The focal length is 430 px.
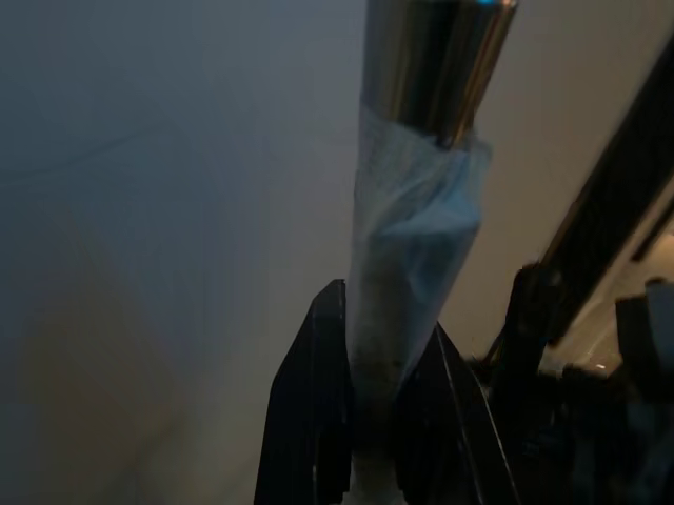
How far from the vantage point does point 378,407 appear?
69 mm

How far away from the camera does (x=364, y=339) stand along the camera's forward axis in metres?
0.064

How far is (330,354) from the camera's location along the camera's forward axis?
0.071m

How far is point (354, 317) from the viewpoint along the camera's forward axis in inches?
2.49

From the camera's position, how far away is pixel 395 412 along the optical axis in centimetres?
7.1

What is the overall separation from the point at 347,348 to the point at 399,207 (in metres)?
0.026

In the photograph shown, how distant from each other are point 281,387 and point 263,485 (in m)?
0.014

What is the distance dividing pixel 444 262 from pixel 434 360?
2.2 centimetres

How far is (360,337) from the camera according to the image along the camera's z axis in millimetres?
64

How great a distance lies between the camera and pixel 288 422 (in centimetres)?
6.3

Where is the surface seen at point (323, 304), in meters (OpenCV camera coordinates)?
(-0.003, 0.010, 0.082)

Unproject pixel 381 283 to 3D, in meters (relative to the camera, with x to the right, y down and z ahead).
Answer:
(0.005, 0.004, 0.058)

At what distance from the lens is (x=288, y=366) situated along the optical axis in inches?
2.81

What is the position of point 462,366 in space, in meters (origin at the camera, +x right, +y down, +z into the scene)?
(0.020, 0.019, 0.071)

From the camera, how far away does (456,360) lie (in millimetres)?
72
